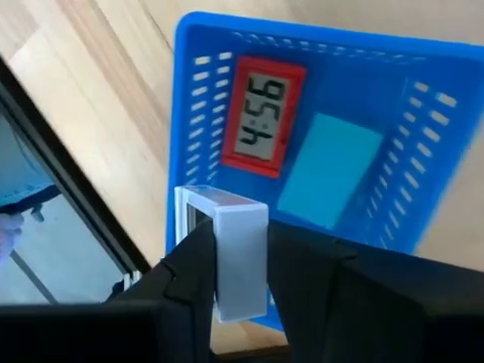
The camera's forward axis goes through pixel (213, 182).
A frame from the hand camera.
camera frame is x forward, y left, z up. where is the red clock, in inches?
(7.2, -1.0, 1.4)
